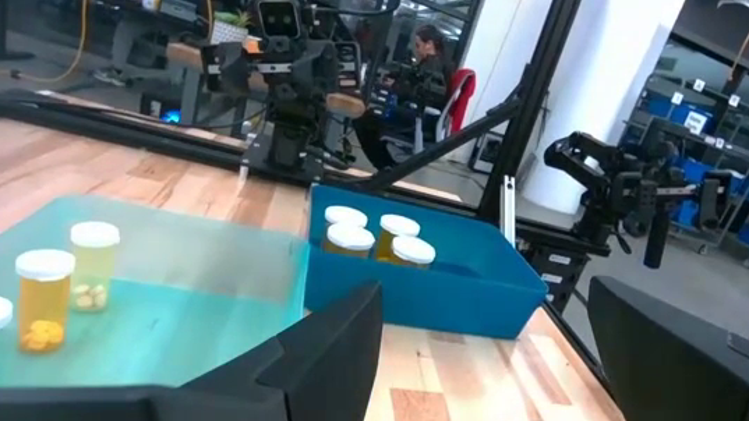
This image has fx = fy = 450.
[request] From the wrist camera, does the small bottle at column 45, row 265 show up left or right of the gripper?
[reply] Left.
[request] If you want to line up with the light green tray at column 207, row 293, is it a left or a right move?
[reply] Left.
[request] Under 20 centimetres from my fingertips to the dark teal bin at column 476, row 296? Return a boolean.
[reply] False
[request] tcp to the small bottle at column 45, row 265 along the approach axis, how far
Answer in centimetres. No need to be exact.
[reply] Around 14 centimetres.
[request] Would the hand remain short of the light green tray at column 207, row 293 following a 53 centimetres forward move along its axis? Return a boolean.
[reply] False
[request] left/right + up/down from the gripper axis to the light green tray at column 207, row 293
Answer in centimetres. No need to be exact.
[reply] Left: 22 centimetres, down: 14 centimetres.
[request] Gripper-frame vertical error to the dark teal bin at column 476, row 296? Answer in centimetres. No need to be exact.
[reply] Down: 17 centimetres.
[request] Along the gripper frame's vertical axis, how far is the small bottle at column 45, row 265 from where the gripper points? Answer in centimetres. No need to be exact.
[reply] Down: 6 centimetres.
